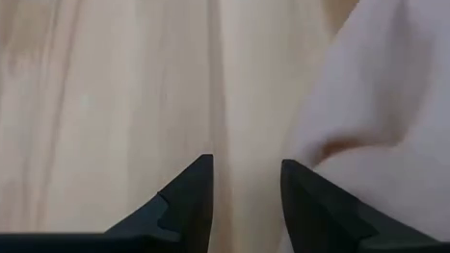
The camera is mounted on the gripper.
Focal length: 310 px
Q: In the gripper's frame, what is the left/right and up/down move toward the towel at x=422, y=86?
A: You'd go 66 mm right and 25 mm up.
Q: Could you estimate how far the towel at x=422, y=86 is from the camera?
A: Estimated at 117 mm.
